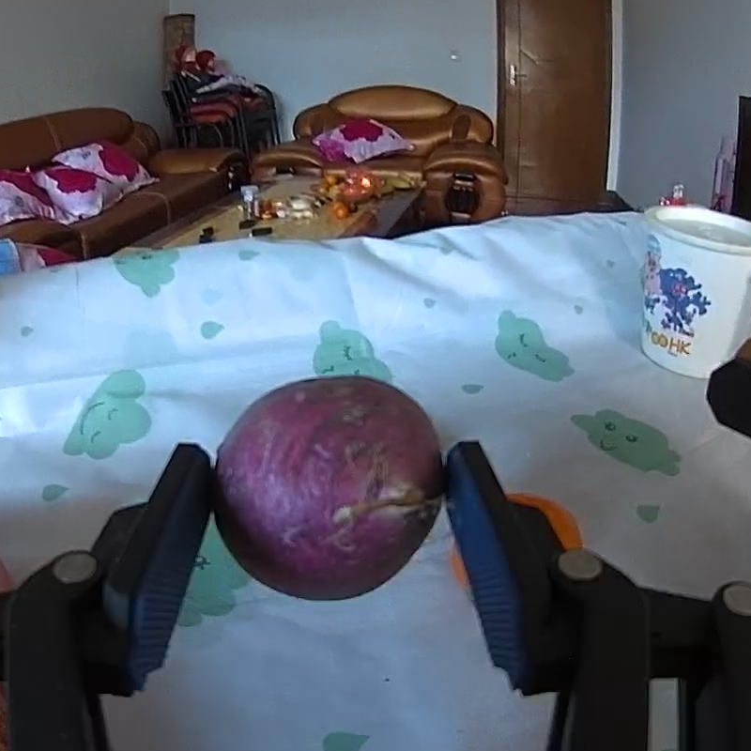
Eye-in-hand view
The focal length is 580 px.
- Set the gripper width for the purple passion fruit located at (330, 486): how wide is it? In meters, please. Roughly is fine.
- 0.04 meters
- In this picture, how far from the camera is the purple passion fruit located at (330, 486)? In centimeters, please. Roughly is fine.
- 10 centimeters
